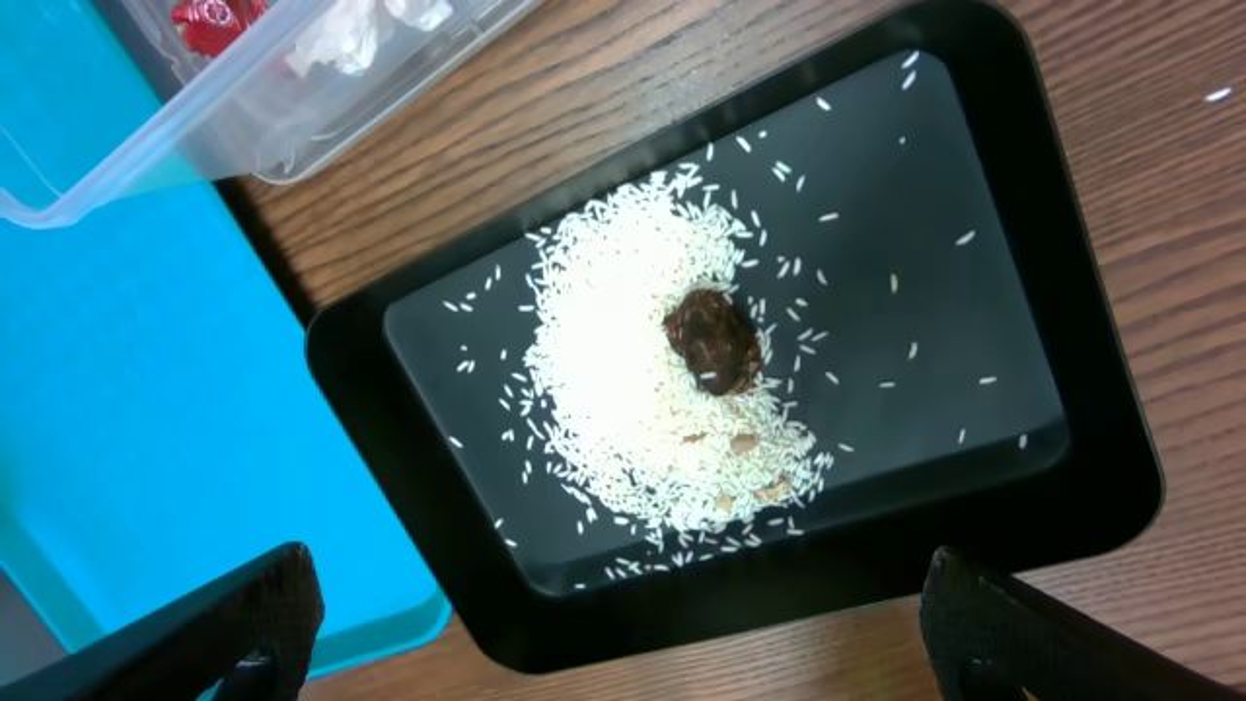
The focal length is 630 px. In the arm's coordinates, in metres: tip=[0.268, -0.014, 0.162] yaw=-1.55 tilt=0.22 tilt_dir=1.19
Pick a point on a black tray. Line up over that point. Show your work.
Black tray: pixel (1036, 505)
Where the gripper would land: (704, 307)
Offset right in the image ≈ 0.129 m
Offset up in the image ≈ -0.072 m
Image right, in the arm's axes = (cos(yaw), sin(yaw)) = (cos(-1.55), sin(-1.55)) = (0.021, -1.000)
Image up, in the arm's axes = (-sin(yaw), cos(yaw)) = (1.000, 0.021)
Move = offset right × image right + offset up × image up = 0.129 × (0.021, -1.000) + (-0.072) × (1.000, 0.021) = (-0.069, -0.131) m
New position = tip + move = (0.268, -0.014) + (-0.069, -0.131) = (0.199, -0.145) m
Distance to move = √((-0.069)² + (-0.131)²) = 0.148 m
Lined up before the move (within 0.02 m)? 0.148 ≥ 0.02, so no
